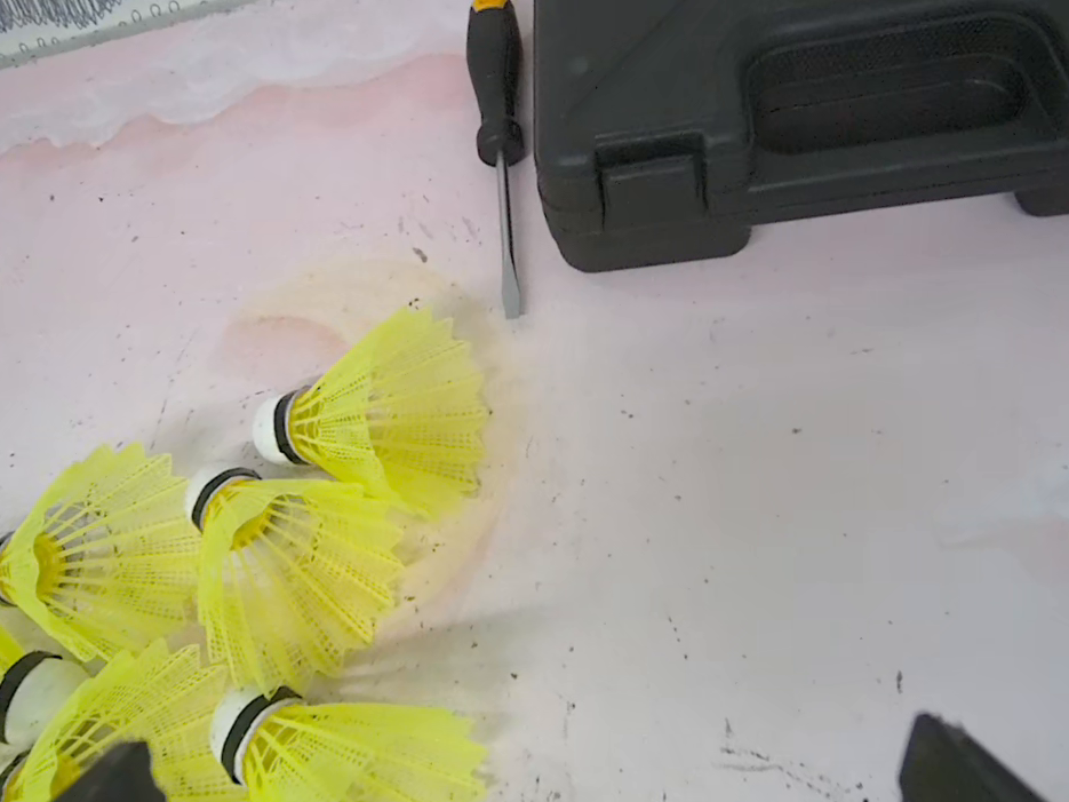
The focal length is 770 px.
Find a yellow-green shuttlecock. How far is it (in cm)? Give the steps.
Position in the image: (389, 423)
Edges: (338, 362), (442, 513)
Apparent size = √((442 − 338)² + (513 − 362)²) = 183 px
Real size ≈ 5.9 cm
Distance from the camera = focal length × real size ÷ apparent size = 770 × 5.9 ÷ 183 = 24.8 cm
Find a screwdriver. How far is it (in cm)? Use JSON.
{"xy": [495, 37], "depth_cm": 34.0}
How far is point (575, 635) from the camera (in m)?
0.236
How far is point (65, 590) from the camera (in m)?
0.240
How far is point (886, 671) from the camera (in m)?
0.214
